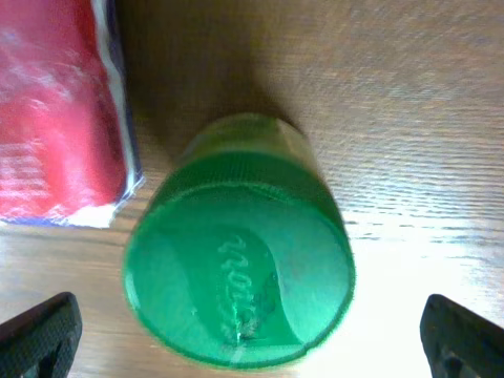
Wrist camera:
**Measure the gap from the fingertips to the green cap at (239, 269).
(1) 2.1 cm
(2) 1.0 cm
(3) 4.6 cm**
1

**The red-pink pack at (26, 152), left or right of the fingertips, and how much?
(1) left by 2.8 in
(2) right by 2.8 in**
1

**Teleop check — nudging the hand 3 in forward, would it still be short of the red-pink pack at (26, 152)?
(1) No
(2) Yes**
1

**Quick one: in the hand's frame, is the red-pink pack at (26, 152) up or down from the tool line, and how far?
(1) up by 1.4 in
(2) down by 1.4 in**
1

